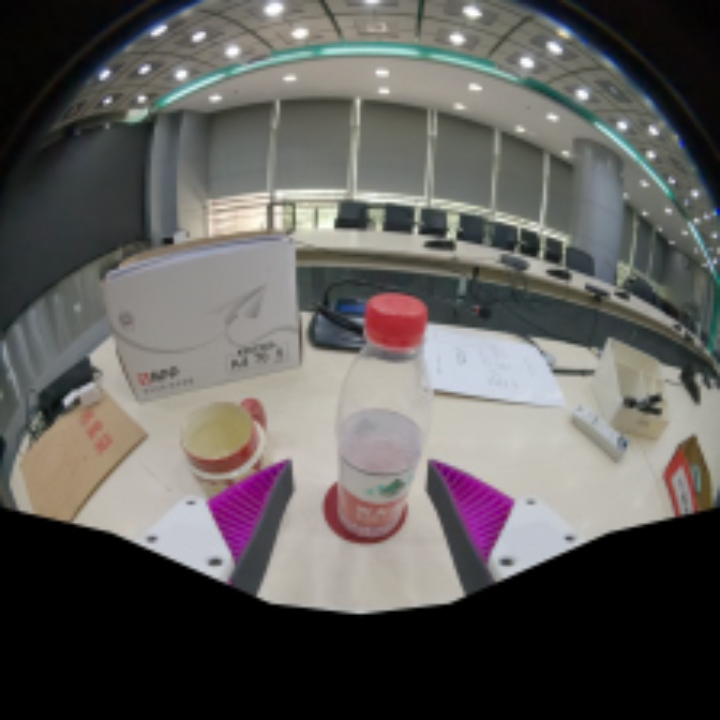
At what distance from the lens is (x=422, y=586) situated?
0.19m

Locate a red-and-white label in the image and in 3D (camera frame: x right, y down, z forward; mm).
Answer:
[374, 512], at (10, 126, 204)

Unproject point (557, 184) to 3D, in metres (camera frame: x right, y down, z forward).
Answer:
(4.191, -3.715, 3.906)

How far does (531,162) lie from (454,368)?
609.2 cm

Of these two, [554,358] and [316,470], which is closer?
[316,470]

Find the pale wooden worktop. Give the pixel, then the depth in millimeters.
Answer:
(531, 435), 364 millimeters

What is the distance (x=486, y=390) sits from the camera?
1.457 feet

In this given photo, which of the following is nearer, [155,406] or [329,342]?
[155,406]

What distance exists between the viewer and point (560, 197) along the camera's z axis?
13.298ft

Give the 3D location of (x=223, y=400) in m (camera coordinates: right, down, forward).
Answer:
(-0.216, 0.065, 0.399)

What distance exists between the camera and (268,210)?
13.050 feet

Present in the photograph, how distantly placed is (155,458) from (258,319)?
258mm

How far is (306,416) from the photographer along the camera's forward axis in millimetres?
388

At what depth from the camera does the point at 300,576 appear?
19.7 cm

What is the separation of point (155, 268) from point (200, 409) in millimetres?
210

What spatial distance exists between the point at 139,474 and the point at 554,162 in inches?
276.80

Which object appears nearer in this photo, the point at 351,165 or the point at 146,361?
the point at 146,361

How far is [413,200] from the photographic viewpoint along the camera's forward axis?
4287 millimetres

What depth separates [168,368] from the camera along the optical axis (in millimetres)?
364
